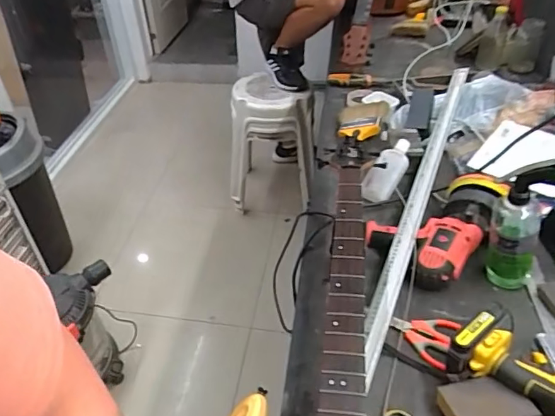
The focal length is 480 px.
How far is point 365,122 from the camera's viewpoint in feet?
3.77

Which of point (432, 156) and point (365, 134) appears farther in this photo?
point (365, 134)

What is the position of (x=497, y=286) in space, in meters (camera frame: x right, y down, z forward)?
(0.368, 0.131, 0.823)

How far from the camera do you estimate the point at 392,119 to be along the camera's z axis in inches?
46.65

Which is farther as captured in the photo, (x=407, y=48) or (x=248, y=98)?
(x=248, y=98)

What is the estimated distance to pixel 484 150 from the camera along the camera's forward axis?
97.2cm

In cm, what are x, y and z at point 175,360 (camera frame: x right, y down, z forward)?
(-34.7, 51.7, 162.2)

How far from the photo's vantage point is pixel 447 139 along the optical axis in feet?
3.53

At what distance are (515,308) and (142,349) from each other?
1.25 m

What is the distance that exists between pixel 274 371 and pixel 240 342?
165mm

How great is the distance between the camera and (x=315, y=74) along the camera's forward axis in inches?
82.96

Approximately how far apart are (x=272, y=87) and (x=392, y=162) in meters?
1.04

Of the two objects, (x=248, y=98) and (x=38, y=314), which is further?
(x=248, y=98)

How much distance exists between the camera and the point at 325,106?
1.33m

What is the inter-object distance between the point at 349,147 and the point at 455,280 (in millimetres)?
324

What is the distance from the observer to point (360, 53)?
142.1cm

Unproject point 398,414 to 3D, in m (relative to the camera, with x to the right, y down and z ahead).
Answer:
(0.159, 0.272, 0.643)

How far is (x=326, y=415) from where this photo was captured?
1.884ft

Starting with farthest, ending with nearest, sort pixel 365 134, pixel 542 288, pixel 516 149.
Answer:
pixel 365 134 → pixel 516 149 → pixel 542 288

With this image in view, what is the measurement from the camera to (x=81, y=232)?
1.91 m

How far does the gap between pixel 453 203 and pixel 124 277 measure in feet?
4.45

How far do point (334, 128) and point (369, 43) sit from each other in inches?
14.72

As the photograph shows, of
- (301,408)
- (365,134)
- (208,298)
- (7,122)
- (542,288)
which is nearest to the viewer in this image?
(301,408)
